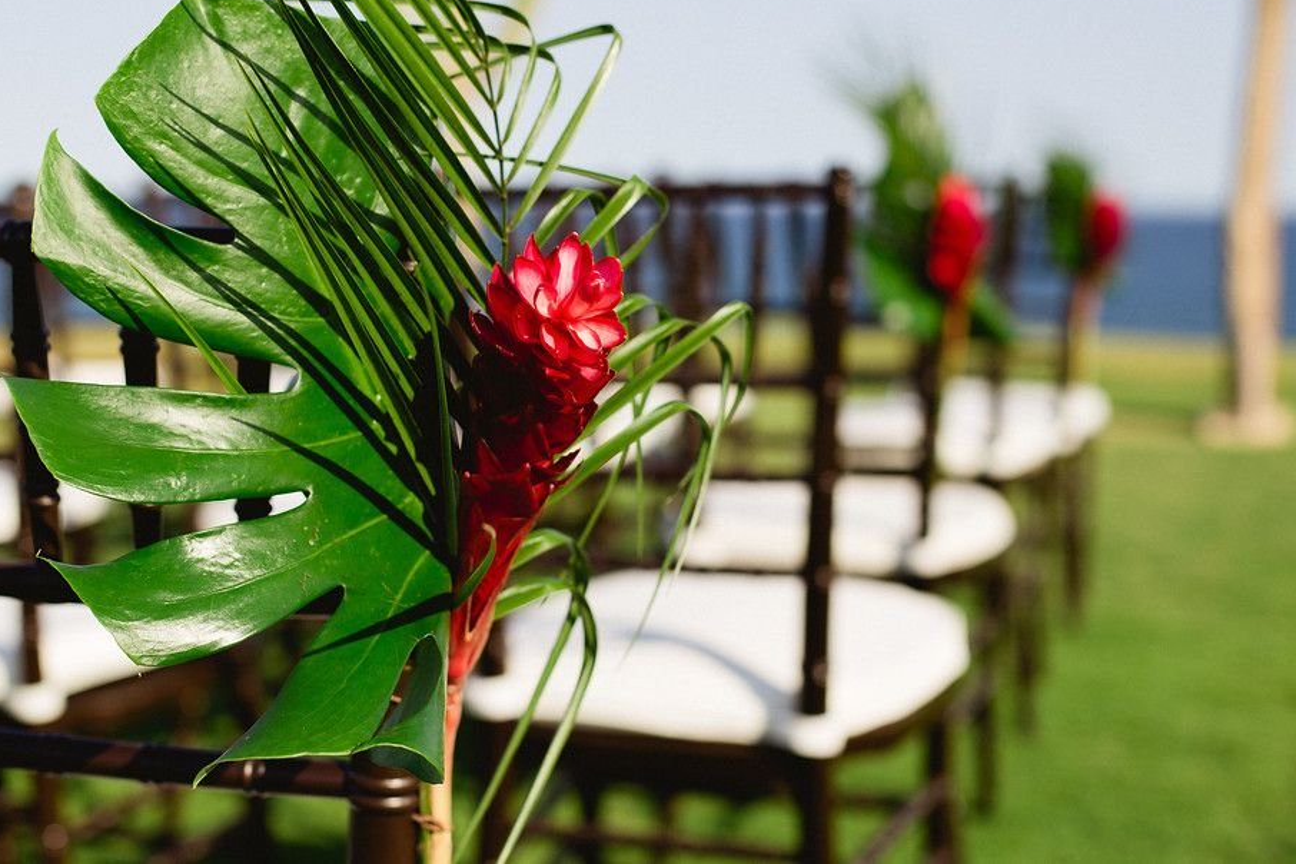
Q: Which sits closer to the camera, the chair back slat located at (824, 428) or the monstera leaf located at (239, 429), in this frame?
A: the monstera leaf
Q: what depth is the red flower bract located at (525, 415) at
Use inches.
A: The depth is 38.5 in.
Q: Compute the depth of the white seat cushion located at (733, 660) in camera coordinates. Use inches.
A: 63.5 in or so.
